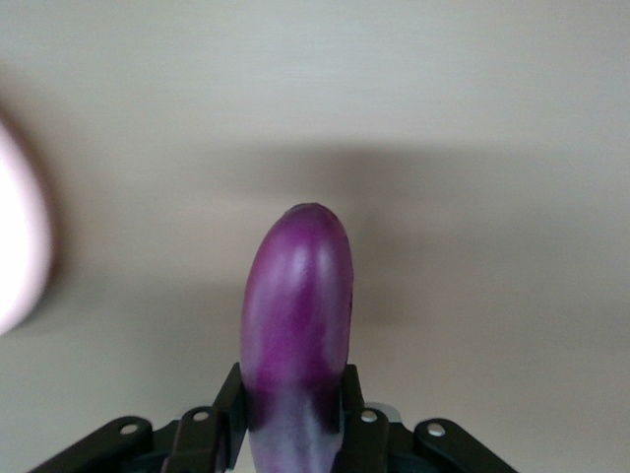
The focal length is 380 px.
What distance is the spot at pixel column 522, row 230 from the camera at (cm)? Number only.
23.3
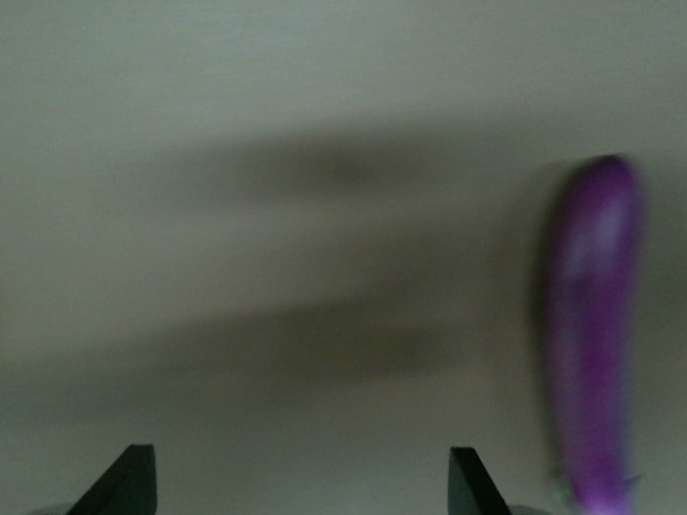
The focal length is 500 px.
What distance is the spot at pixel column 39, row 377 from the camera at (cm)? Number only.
26.2
